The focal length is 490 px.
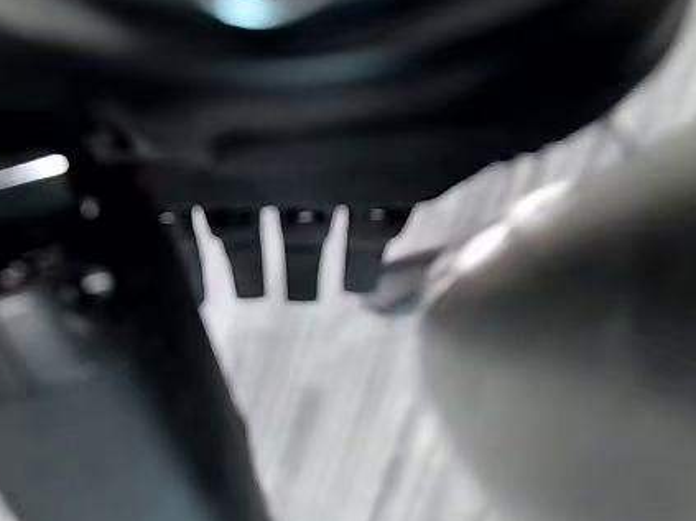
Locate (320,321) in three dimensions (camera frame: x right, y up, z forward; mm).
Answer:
(-36, -77, 619)

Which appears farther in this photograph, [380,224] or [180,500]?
[380,224]

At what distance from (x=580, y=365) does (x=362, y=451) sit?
0.532m

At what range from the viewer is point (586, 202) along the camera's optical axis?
0.161 m

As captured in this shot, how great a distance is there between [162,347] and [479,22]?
0.045 meters

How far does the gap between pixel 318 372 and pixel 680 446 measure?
535 millimetres

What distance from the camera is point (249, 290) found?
15.7 cm

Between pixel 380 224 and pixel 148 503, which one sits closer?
pixel 148 503

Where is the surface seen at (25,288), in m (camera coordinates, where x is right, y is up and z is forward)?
(-0.032, -0.003, 0.046)

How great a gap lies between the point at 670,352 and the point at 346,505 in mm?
596

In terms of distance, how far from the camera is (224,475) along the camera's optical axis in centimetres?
6.1

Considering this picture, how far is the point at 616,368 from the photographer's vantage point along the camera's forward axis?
0.413 feet

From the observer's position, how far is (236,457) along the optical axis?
6.4 centimetres

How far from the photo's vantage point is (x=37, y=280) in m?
0.046

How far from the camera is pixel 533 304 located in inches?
6.38

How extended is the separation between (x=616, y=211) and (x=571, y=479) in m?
0.074

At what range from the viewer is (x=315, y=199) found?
69 mm

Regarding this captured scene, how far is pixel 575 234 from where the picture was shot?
154mm

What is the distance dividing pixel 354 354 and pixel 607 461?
50.1cm

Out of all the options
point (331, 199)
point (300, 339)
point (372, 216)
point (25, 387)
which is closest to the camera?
point (25, 387)

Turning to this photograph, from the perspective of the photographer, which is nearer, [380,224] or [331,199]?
[331,199]

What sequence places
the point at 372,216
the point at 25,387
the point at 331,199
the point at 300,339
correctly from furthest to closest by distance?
the point at 300,339, the point at 372,216, the point at 331,199, the point at 25,387

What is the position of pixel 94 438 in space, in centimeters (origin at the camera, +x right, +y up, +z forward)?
(-2.8, -2.0, 5.1)
